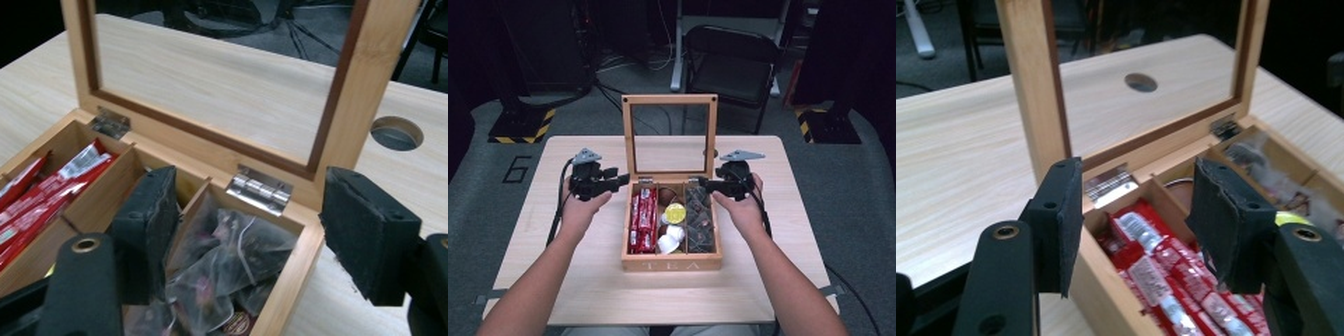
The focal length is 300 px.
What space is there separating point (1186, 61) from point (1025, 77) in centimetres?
14.3

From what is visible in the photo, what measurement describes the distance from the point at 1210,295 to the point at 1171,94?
147 mm

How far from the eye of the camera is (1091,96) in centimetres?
19.3

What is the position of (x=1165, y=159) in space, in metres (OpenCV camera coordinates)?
(0.036, -0.007, 0.242)

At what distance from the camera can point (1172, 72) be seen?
0.24 metres

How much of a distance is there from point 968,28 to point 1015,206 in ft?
2.99

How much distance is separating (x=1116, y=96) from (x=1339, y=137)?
0.40m

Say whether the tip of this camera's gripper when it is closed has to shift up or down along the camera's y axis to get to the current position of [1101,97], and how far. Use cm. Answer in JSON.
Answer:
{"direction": "up", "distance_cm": 5.3}

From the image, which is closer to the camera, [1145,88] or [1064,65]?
[1064,65]

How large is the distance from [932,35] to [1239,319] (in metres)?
1.88

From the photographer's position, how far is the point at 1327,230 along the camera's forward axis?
0.25 metres

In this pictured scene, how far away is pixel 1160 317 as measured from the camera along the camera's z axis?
0.17 m

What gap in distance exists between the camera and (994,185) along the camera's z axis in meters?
0.28

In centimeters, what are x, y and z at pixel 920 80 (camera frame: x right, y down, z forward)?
(-87.0, -38.2, 129.5)

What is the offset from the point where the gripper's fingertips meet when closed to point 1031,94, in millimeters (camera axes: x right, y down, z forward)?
(-53, -46, 43)

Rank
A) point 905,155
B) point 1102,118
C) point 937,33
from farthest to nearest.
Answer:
point 937,33, point 905,155, point 1102,118

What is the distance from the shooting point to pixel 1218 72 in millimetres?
275

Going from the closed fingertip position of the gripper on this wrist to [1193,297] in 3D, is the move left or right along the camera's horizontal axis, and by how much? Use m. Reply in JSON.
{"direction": "right", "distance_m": 0.036}

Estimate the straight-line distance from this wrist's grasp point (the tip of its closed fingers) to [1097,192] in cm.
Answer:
9.8

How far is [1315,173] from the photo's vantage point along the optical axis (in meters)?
0.27

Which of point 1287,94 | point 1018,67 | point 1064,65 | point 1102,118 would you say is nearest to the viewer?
point 1018,67

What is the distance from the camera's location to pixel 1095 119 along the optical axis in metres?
0.20

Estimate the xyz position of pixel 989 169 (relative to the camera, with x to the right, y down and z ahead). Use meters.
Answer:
(-0.128, 0.002, 0.293)

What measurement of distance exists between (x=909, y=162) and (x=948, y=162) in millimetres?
34

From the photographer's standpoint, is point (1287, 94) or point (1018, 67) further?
point (1287, 94)

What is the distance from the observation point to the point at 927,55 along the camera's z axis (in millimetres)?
1391

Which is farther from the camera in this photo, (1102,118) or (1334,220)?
(1334,220)
